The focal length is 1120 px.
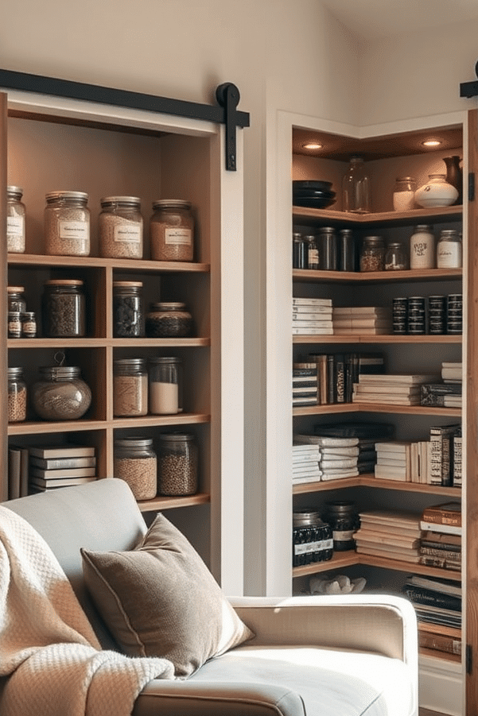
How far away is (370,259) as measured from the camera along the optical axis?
168 inches

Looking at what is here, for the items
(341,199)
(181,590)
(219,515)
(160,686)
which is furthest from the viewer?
(341,199)

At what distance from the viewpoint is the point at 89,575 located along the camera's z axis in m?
2.66

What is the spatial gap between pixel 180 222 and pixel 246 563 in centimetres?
119

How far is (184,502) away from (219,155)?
3.75ft

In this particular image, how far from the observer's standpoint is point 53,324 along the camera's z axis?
345cm

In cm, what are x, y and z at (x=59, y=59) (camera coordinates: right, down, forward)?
(-53, -87, 332)

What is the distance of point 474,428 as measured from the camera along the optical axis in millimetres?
3807

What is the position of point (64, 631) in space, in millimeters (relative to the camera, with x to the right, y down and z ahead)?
(-394, 619, 2526)

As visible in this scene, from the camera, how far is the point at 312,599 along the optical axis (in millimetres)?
3051

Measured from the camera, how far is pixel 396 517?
4.21 meters

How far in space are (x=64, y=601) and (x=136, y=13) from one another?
73.7 inches

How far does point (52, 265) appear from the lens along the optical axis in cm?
335

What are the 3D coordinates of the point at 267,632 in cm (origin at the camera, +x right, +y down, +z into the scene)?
(8, 75, 303)

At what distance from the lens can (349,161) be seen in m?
4.52

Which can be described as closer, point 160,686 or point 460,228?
point 160,686

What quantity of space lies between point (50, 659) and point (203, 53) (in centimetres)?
212

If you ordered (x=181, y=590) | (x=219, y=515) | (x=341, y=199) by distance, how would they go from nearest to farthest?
(x=181, y=590), (x=219, y=515), (x=341, y=199)

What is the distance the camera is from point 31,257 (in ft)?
10.8

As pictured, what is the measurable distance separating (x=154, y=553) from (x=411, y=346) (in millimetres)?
1928

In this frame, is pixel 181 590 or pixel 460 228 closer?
pixel 181 590

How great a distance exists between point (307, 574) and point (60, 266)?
156 centimetres

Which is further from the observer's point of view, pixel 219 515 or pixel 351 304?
pixel 351 304
